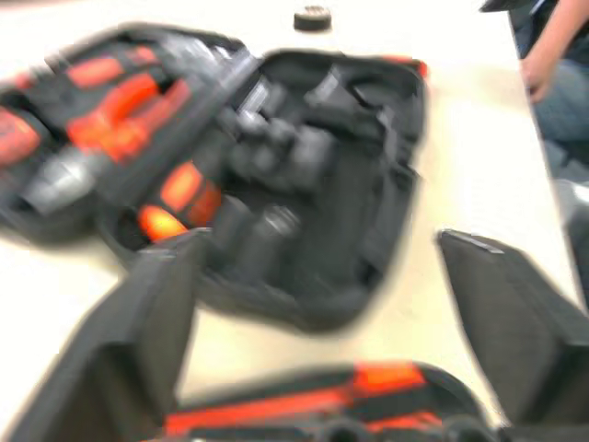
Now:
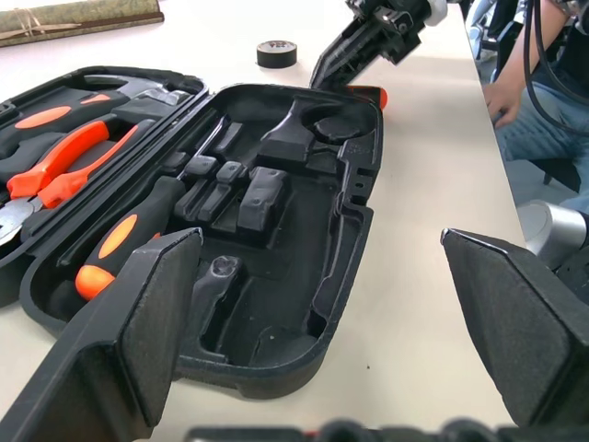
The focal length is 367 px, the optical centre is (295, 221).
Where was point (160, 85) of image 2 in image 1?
[200, 42]
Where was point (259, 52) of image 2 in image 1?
[297, 18]
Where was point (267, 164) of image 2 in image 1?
[313, 125]
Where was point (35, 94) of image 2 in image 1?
[82, 46]
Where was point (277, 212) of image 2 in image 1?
[323, 168]
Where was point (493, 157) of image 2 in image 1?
[528, 130]
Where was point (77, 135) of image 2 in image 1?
[128, 88]
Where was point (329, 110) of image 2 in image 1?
[368, 76]
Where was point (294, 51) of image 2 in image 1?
[329, 18]
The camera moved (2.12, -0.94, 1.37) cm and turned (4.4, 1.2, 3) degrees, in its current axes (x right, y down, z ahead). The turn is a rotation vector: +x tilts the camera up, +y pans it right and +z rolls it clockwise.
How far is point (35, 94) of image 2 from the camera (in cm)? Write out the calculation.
Same point in image 1: (82, 46)
Lens distortion: small
Corrected for the turn = (82, 46) rotated by (-4.4, -1.2, -3) degrees = (71, 89)
Disparity in x = 71 - 35 = 36 px
Pixels from centre = 71 - 295 = -224 px
Depth = (focal length × move right - pixels from centre × move ahead) / disparity = (367 × 2.12 - (-224) × 1.37) / 36 = (778.04 - (-306.88)) / 36 = 1084.92 / 36 = 30.1 cm
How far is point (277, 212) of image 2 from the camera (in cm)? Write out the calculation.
Same point in image 1: (323, 168)
Lens distortion: small
Corrected for the turn = (323, 168) rotated by (-4.4, -1.2, -3) degrees = (313, 195)
Disparity in x = 313 - 277 = 36 px
Pixels from centre = 313 - 295 = 18 px
Depth = (focal length × move right - pixels from centre × move ahead) / disparity = (367 × 2.12 - 18 × 1.37) / 36 = (778.04 - 24.66) / 36 = 753.38 / 36 = 20.9 cm
